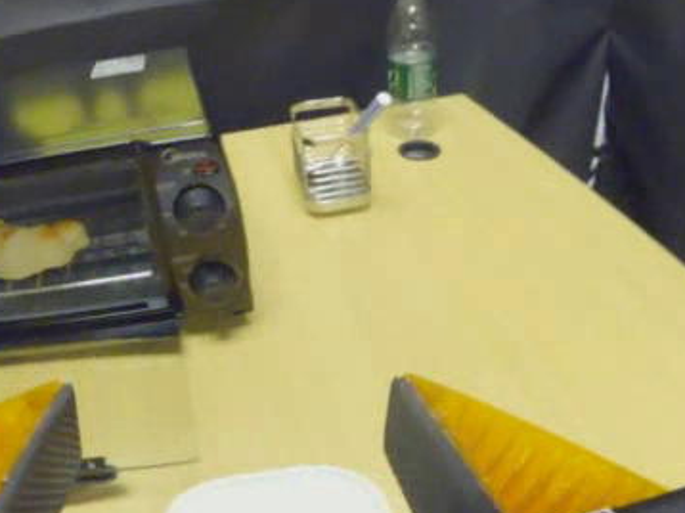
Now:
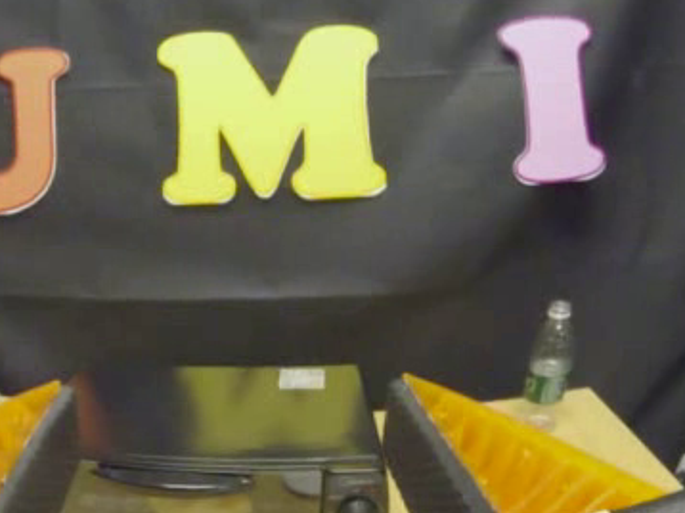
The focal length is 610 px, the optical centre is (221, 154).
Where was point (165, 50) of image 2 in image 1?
out of view
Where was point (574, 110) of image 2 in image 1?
out of view
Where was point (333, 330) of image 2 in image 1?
[166, 37]
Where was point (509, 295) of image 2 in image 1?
out of view
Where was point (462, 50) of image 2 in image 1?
out of view
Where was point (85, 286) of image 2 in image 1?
out of view
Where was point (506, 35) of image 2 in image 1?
out of view
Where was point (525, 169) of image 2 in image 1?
out of view
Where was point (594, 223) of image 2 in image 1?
out of view
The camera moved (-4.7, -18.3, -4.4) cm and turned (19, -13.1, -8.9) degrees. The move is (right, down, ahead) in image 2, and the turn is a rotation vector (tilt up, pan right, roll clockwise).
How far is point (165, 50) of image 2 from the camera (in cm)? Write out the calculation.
In image 1: out of view, so can't triangulate
Depth by eye ≈ 94.5 cm
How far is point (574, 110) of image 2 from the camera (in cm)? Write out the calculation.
In image 1: out of view, so can't triangulate
Depth by eye ≈ 88.2 cm
